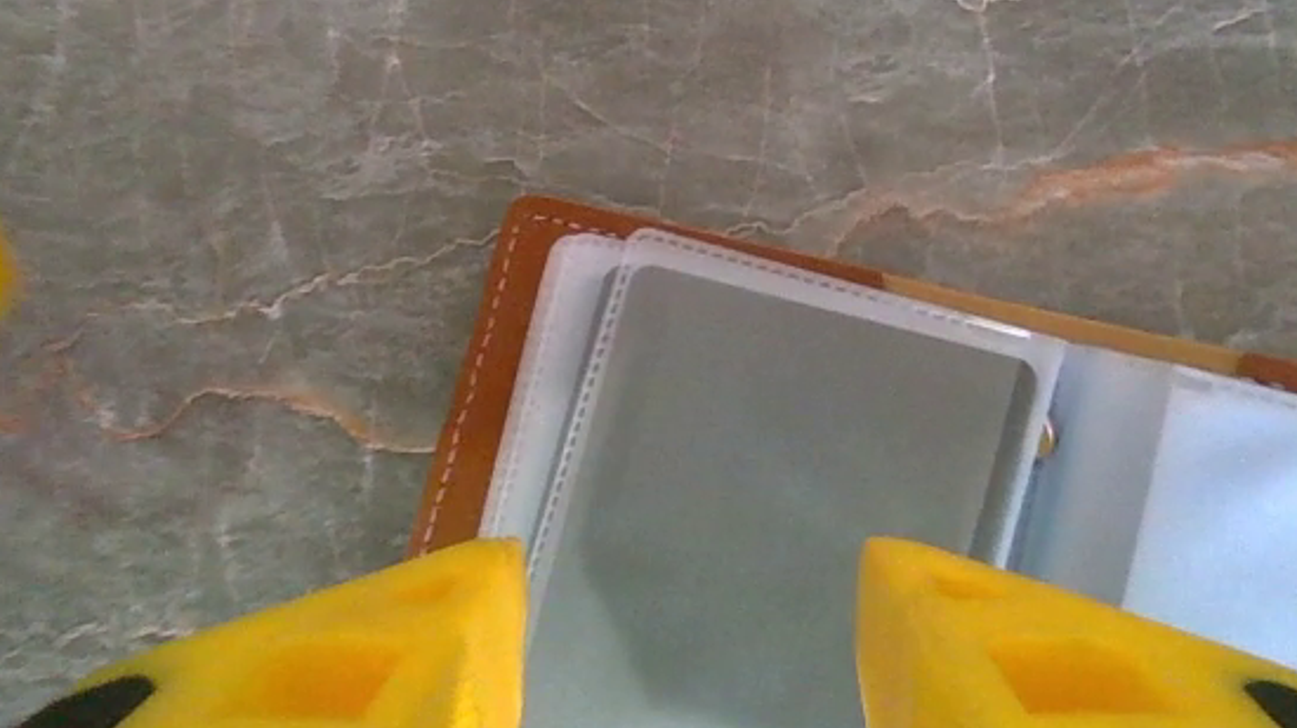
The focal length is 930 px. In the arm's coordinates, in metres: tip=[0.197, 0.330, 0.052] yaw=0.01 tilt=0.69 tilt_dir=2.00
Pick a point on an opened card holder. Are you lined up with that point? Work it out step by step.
Opened card holder: pixel (489, 387)
Where the gripper would land if it went straight down: (765, 541)
Offset right in the picture ≈ -0.044 m
Offset up in the picture ≈ 0.020 m
Picture right, in the arm's axes = (cos(yaw), sin(yaw)) = (cos(0.01), sin(0.01)) = (1.000, 0.010)
Picture up, in the arm's axes = (-sin(yaw), cos(yaw)) = (-0.010, 1.000)
Move = offset right · picture right + offset up · picture up = -0.044 · (1.000, 0.010) + 0.020 · (-0.010, 1.000) = (-0.044, 0.020) m
Goal = tip + move = (0.197, 0.330) + (-0.044, 0.020) = (0.153, 0.350) m
Distance to move = √((-0.044)² + 0.020²) = 0.048 m
Lined up (within 0.02 m)? 0.048 ≥ 0.02, so no
